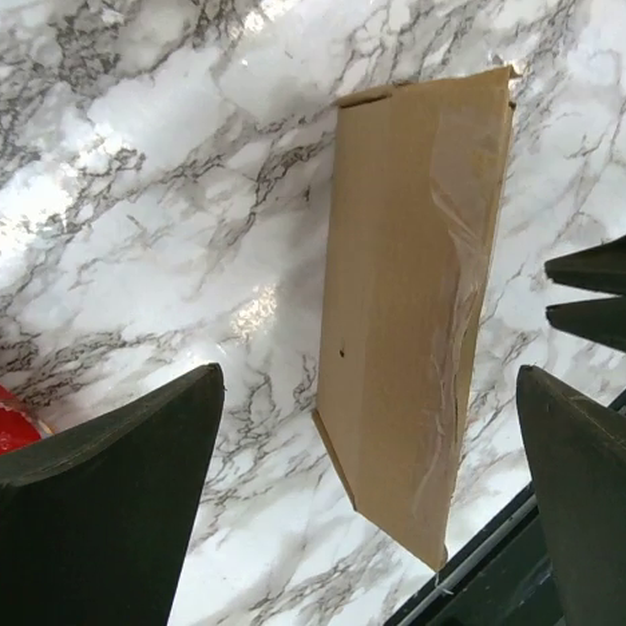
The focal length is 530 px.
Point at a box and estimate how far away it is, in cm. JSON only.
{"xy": [420, 147], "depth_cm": 19.1}
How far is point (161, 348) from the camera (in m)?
0.272
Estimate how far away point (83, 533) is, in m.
0.082
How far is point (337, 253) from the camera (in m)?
0.269
